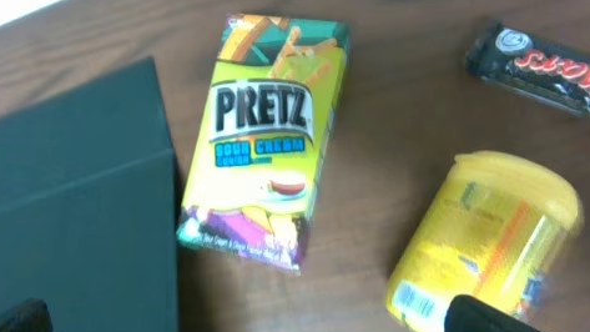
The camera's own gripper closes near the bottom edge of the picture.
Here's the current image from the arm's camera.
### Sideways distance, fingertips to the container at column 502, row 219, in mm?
113 to the right

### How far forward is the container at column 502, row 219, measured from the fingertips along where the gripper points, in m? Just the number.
0.081

